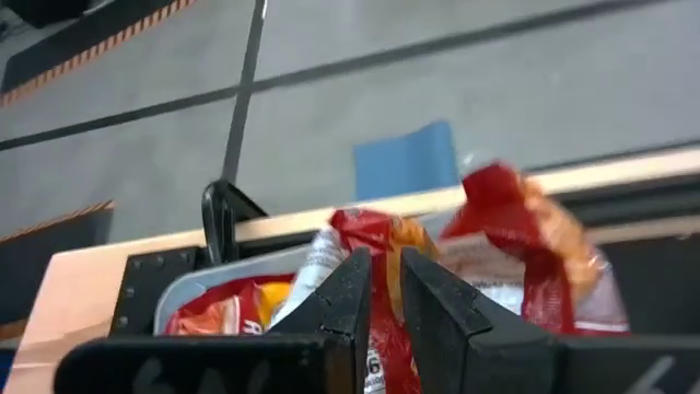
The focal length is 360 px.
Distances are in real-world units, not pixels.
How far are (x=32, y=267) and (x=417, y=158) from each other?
66.37 inches

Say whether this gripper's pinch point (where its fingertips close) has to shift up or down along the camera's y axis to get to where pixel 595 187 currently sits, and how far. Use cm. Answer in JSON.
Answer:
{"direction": "up", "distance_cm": 2.6}

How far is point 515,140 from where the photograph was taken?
113.4 cm

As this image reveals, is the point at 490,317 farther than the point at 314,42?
No

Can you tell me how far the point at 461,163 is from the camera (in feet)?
3.777

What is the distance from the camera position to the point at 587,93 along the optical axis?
3.726ft

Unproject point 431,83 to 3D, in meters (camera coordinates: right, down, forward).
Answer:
(0.293, -0.436, 1.322)

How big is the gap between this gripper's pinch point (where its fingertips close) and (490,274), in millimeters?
33

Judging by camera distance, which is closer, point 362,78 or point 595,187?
point 595,187

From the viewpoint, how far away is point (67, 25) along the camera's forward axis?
2.344m

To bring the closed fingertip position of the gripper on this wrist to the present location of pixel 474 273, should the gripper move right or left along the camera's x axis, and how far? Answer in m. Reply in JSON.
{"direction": "right", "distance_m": 0.029}

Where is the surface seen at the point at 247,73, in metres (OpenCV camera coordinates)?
(-0.487, -0.583, 1.629)

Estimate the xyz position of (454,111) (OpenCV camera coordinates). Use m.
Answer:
(0.357, -0.314, 1.245)

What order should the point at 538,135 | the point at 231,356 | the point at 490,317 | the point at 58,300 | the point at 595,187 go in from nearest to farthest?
the point at 231,356, the point at 490,317, the point at 595,187, the point at 58,300, the point at 538,135

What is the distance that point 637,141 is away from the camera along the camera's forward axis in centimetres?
102.8

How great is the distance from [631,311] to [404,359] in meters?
0.147

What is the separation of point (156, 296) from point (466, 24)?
1511 mm

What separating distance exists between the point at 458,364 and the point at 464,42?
1.512 m

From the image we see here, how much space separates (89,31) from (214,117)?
144.7 centimetres

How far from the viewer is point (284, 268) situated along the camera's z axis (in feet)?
0.561

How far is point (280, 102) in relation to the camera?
4.904 feet

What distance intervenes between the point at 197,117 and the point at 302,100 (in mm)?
519

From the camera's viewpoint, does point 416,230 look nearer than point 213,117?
Yes

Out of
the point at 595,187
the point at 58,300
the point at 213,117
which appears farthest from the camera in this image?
the point at 213,117

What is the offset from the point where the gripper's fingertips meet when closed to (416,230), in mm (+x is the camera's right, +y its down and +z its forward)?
(12, -8, 17)

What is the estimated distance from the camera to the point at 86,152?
1728 millimetres

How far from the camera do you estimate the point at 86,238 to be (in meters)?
1.485
